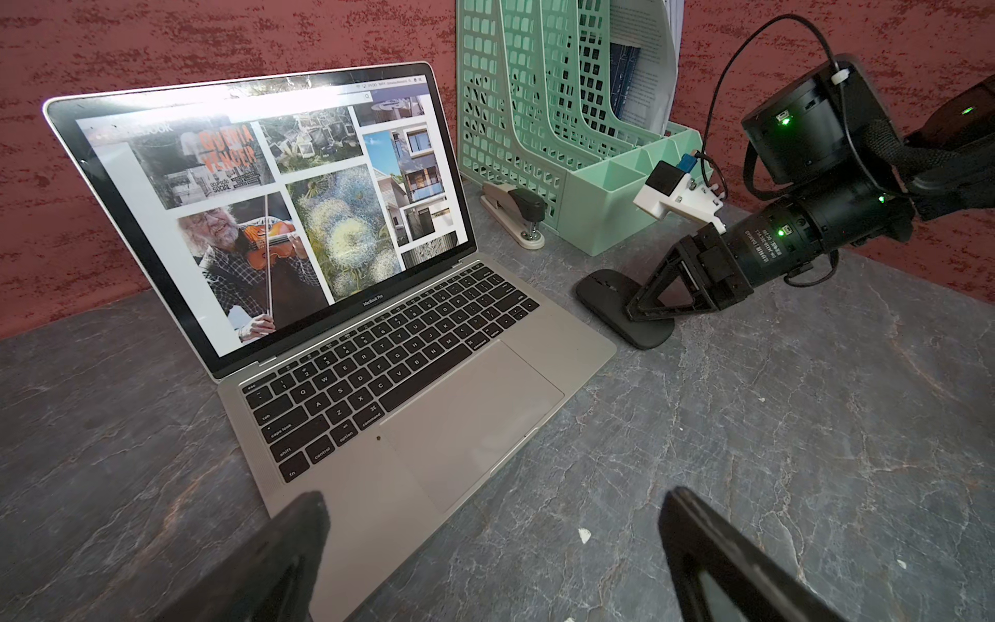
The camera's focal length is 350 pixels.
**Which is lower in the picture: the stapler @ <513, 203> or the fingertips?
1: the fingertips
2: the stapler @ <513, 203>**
1

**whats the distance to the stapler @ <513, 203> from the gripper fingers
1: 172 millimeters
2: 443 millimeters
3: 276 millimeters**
2

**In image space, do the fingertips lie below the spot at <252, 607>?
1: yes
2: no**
2

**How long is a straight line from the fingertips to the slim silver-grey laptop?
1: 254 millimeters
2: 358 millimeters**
1

